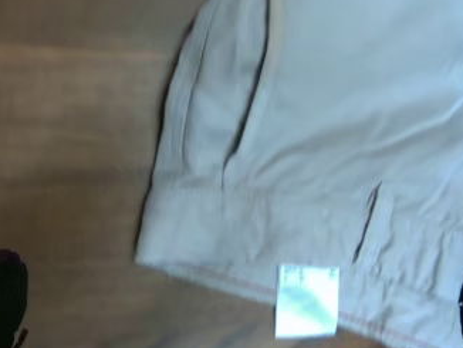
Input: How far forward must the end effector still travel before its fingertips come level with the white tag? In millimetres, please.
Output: ~126mm
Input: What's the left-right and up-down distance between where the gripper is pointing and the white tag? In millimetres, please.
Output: 35mm right, 134mm down
